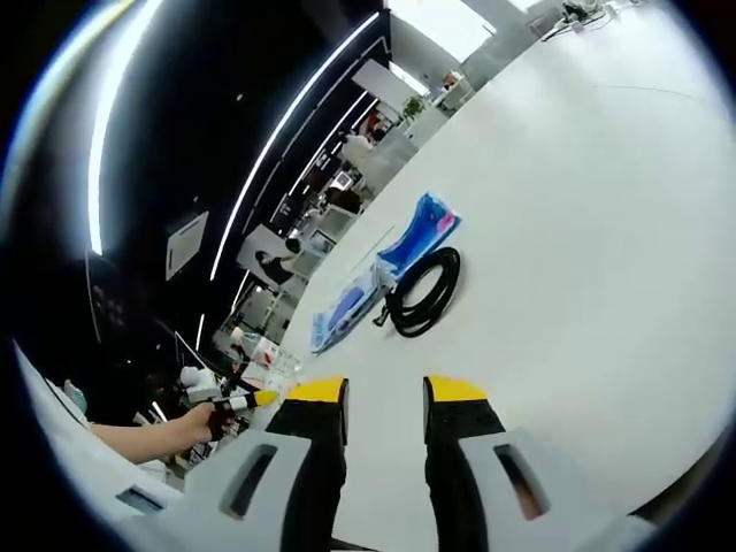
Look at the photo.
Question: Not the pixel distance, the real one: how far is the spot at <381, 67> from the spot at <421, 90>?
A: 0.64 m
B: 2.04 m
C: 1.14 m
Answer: C

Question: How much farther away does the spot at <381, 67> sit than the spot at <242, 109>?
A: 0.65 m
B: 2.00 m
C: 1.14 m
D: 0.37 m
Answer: B

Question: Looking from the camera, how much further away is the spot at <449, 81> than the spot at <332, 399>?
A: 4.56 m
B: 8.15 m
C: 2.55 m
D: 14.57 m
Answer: C

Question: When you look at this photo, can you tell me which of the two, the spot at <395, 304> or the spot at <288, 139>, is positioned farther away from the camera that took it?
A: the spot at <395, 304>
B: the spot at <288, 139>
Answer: B

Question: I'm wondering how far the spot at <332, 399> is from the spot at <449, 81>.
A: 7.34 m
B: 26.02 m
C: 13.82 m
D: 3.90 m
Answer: D

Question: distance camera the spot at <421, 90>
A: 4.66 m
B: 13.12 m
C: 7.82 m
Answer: A

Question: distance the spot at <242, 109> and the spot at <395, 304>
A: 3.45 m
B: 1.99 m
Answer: A

